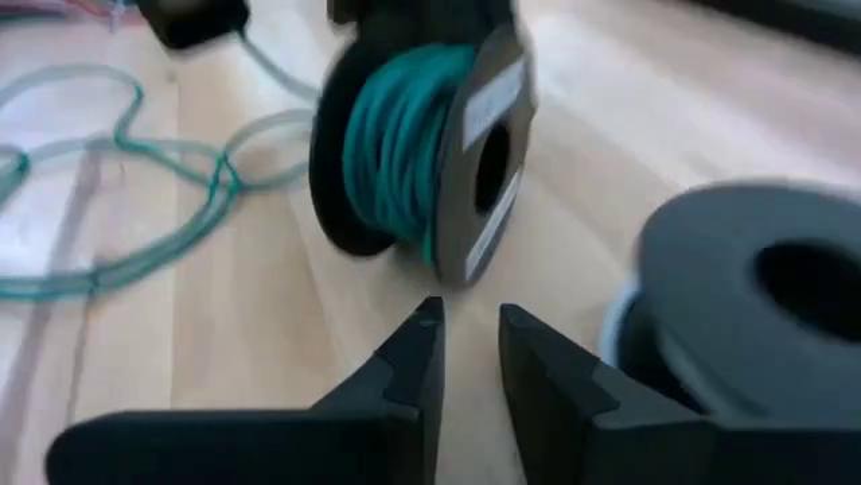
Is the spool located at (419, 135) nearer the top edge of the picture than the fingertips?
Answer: Yes.
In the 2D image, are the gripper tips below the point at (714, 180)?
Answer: Yes.
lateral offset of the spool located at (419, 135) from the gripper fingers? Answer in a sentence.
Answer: The left-right offset of the spool located at (419, 135) with respect to the end effector is 1.4 cm to the left.
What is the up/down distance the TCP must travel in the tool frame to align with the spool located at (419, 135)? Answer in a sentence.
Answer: The gripper's vertical error to the spool located at (419, 135), expressed in its own frame, is 4.4 cm up.
